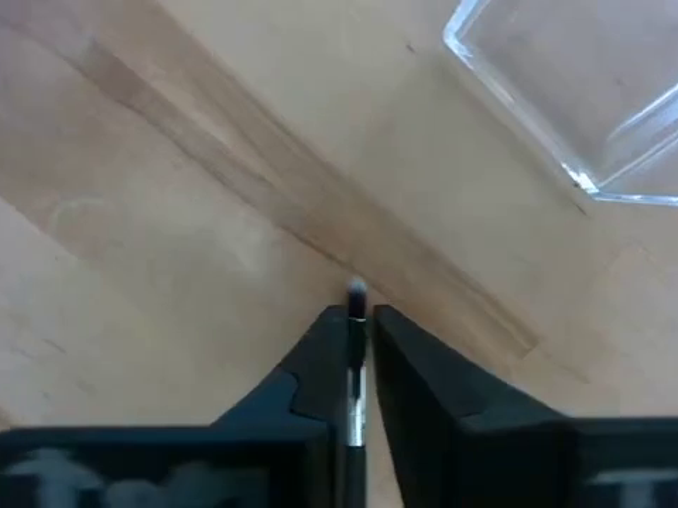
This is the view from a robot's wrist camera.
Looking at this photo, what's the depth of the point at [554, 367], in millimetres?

112 millimetres.

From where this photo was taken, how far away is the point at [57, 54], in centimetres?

10.2 centimetres.

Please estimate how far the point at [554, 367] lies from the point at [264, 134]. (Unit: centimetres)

8.8 centimetres.

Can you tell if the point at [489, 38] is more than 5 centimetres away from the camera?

Yep.

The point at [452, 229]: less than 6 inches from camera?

Yep.

